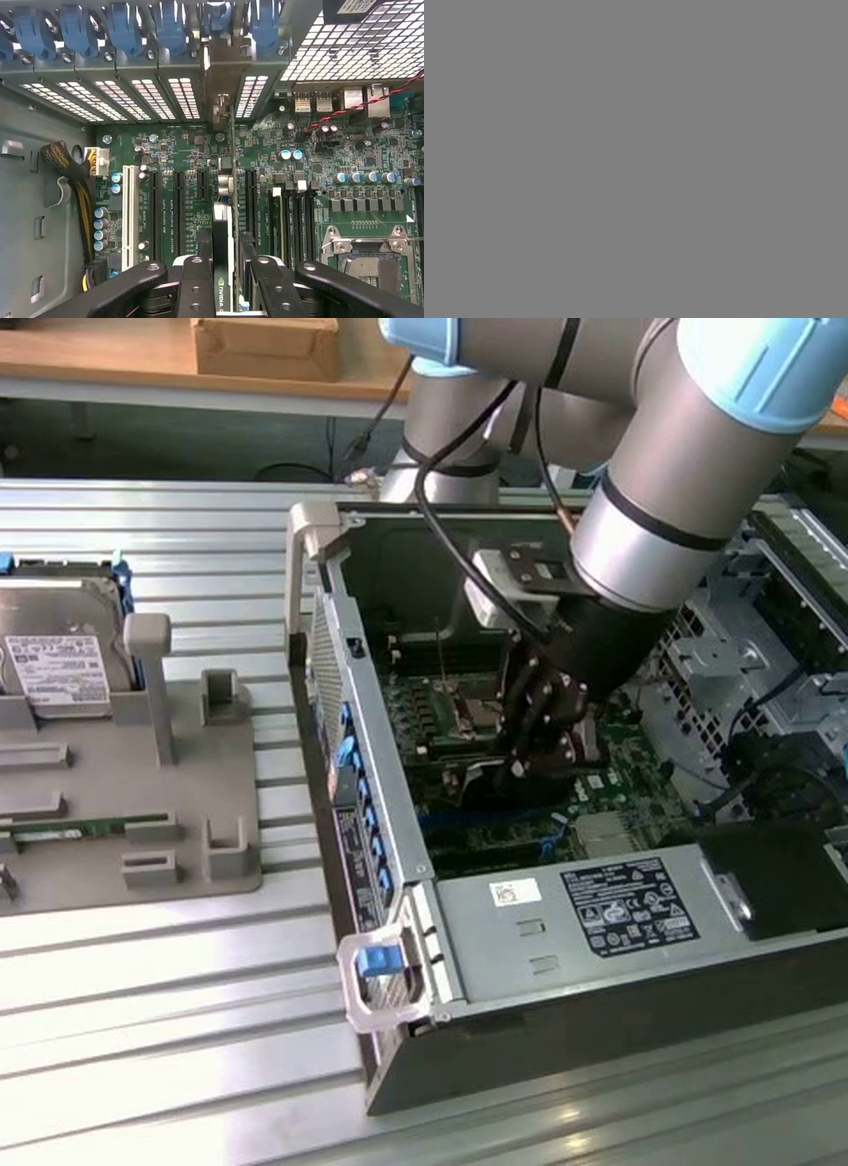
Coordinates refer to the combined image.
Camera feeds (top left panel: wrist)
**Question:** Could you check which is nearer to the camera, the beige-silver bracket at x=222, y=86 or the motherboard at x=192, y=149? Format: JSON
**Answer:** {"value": "beige-silver bracket"}

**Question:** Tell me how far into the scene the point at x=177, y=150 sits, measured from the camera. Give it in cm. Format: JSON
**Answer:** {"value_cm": 22.8}

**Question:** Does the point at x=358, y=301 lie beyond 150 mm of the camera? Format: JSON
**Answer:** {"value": false}

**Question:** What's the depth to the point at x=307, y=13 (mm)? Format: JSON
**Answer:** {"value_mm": 110}

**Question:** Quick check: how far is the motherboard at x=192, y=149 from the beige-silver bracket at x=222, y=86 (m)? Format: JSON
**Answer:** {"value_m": 0.091}

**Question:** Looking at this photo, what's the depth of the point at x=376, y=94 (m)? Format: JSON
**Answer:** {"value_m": 0.198}

